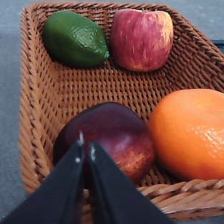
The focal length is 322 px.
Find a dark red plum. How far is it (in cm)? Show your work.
Location: (105, 138)
Endpoints: (62, 129), (154, 149)
Size in pixels = √((154 − 62)² + (149 − 129)²) = 94 px
Physical size ≈ 6.3 cm
Depth = focal length × physical size ÷ size in pixels = 322 × 6.3 ÷ 94 = 21.6 cm
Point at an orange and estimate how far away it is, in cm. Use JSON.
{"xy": [202, 132], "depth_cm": 21.7}
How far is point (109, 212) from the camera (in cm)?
7.8
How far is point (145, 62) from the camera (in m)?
0.35
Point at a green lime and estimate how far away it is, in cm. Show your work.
Location: (75, 39)
Endpoints: (44, 25), (108, 57)
Size in pixels = √((108 − 44)² + (57 − 25)²) = 72 px
Physical size ≈ 8.2 cm
Depth = focal length × physical size ÷ size in pixels = 322 × 8.2 ÷ 72 = 36.7 cm
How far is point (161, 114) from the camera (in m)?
0.24
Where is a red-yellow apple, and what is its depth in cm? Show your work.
Location: (142, 39)
Endpoints: (110, 38), (172, 42)
Size in pixels = √((172 − 110)² + (42 − 38)²) = 62 px
Physical size ≈ 6.7 cm
Depth = focal length × physical size ÷ size in pixels = 322 × 6.7 ÷ 62 = 34.8 cm
